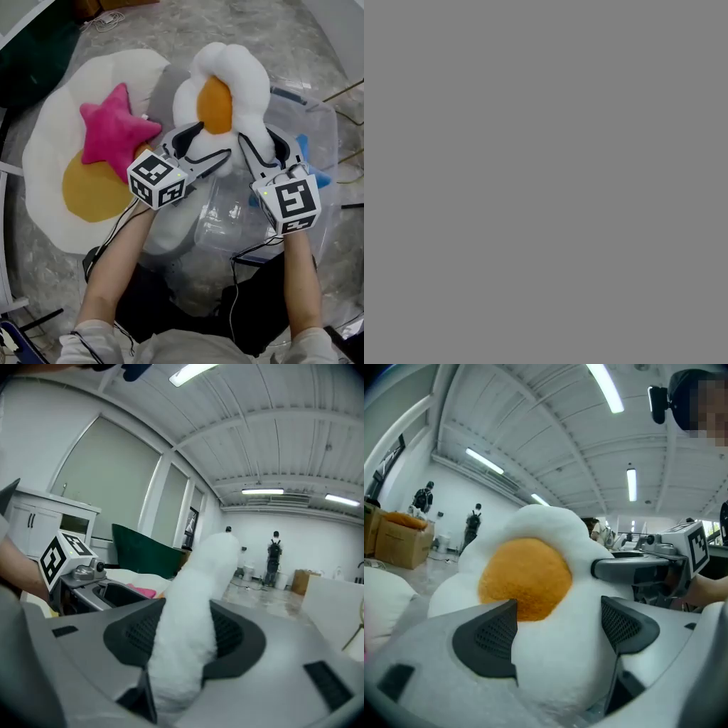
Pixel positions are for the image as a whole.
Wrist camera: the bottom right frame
**Question:** Camera-to-surface at (582,512) range, in meters? Roughly is fine.
**Answer:** Looks like 4.5 meters.

**Question:** Depth of the surface at (603,468) from the viewer, in meters? Roughly is fine.
**Answer:** 2.1 meters.

**Question:** The surface at (514,503) and the surface at (472,469): which of them is farther from the lens?
**Answer:** The surface at (514,503) is farther.

**Question:** The surface at (514,503) to the surface at (654,516), how far, in meters? Roughly is fine.
**Answer:** I'd say 5.5 meters.

